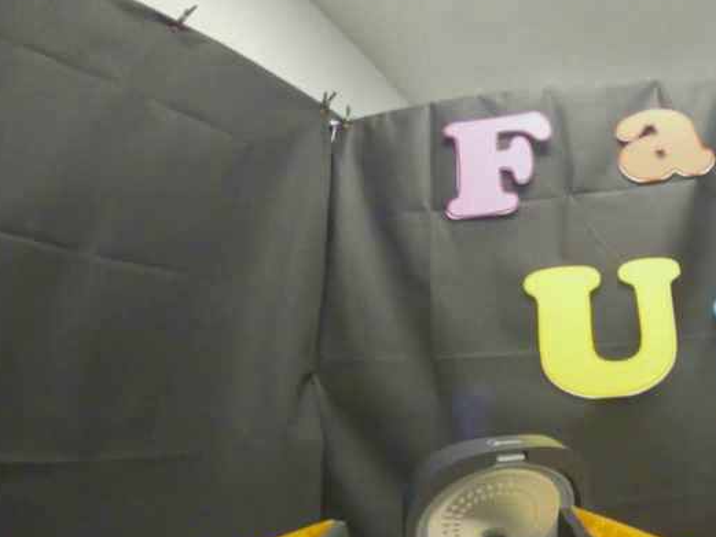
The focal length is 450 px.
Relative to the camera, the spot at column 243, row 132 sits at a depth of 1.101 m.
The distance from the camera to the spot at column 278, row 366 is 0.992 m.
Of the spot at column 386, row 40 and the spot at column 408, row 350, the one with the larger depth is the spot at column 386, row 40.
